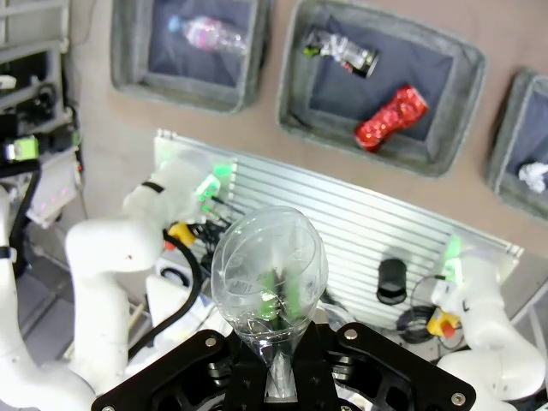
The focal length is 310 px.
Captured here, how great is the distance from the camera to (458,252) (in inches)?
28.11

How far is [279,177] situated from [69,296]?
3.84 metres

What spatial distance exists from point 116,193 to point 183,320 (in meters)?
1.47

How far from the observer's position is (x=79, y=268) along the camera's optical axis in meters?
0.52

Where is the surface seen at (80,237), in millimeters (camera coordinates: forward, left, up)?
(527, 374, -48)

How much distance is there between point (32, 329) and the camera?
2.83 m

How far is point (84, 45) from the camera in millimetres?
1514

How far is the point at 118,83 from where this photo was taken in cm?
52.8

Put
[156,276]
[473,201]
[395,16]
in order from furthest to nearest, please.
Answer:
[156,276], [473,201], [395,16]

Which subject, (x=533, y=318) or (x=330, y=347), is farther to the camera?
(x=533, y=318)

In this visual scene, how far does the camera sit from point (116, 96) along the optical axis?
62.7 cm

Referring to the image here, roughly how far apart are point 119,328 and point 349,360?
1.873 ft

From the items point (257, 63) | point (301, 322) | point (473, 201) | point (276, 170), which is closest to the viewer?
point (301, 322)

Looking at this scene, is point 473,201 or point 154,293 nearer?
point 473,201

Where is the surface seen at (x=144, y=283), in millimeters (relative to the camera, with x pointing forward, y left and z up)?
(2740, 1212, -668)

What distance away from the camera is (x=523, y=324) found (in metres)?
1.58

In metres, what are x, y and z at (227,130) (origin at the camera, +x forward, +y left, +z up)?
(0.593, 0.089, 0.161)

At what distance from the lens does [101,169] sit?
6.677 feet

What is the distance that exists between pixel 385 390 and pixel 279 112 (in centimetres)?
43.4

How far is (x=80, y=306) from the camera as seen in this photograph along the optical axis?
50.5cm

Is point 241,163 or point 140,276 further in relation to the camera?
point 140,276

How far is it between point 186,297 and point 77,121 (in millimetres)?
1692

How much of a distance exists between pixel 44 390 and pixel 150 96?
0.57m
